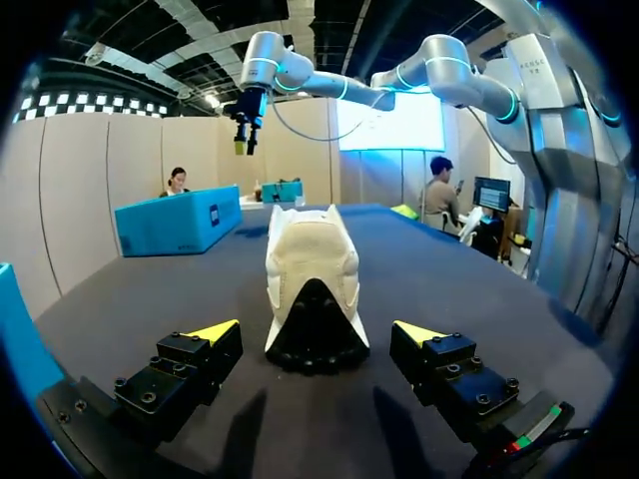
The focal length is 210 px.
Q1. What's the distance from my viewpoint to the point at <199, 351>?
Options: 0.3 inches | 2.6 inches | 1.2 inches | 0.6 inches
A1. 2.6 inches

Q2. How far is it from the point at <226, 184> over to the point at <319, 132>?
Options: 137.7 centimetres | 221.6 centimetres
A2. 137.7 centimetres

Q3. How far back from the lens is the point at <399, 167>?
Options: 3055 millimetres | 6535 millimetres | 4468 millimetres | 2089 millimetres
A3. 2089 millimetres

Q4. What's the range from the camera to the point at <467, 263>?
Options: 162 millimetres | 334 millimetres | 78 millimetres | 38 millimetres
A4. 334 millimetres

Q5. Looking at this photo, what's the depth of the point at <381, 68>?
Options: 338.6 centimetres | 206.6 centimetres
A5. 338.6 centimetres

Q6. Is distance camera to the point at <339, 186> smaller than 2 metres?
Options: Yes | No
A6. No

